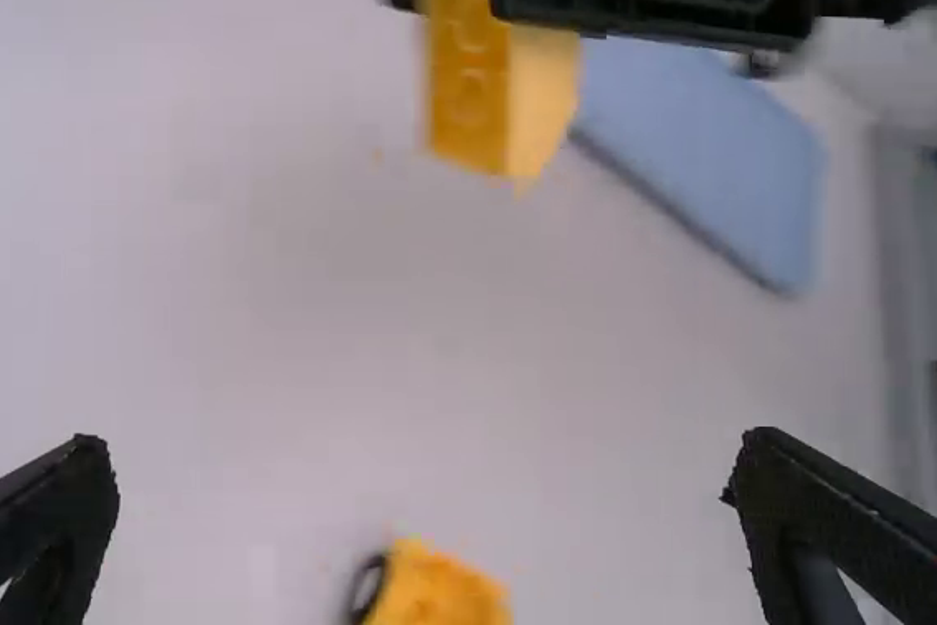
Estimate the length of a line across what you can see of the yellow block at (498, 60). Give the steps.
True size ≈ 3.7 cm
Endpoints: (425, 66), (580, 54)
Apparent size = √((580 - 425)² + (66 - 54)²) = 155 px
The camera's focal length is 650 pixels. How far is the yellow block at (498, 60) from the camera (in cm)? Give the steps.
Distance = focal length × true size / apparent size = 650 × 3.7 / 155 = 15.5 cm
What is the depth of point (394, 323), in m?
0.33
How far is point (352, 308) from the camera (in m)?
0.33
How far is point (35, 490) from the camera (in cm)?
7.6
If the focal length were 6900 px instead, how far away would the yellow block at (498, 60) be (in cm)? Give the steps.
Distance = focal length × true size / apparent size = 6900 × 3.7 / 155 = 164.7 cm
